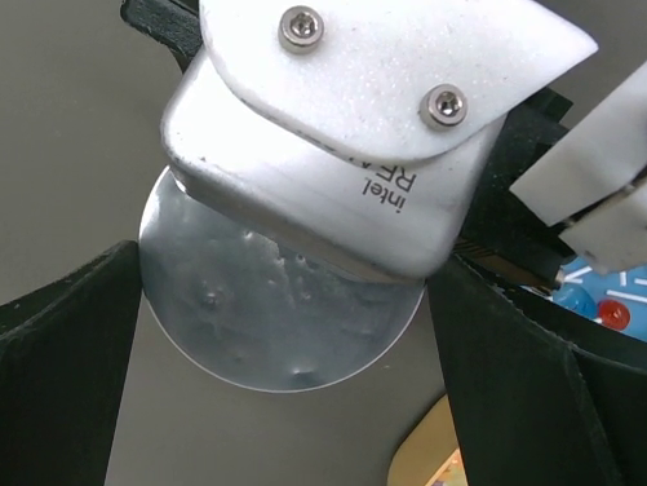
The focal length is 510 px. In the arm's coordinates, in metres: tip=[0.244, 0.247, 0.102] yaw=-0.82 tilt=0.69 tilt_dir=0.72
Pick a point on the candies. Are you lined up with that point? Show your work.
Candies: at (615, 316)
Spot straight below the gripper: (286, 253)
Gap right in the image: about 0.158 m
Gap up in the image: about -0.055 m
Image right, in the arm's axes = (cos(yaw), sin(yaw)) = (cos(-0.82), sin(-0.82)) = (0.682, -0.731)
Image up, in the arm's axes = (-sin(yaw), cos(yaw)) = (0.731, 0.682)
Move = gap right * image right + gap up * image up = 0.158 * (0.682, -0.731) + (-0.055) * (0.731, 0.682) = (0.068, -0.153) m
Goal = tip + move = (0.244, 0.247) + (0.068, -0.153) = (0.312, 0.094) m
Length of the move = sqrt(0.068^2 + (-0.153)^2) = 0.167 m
Lined up (within 0.02 m)? 0.167 >= 0.02, so no
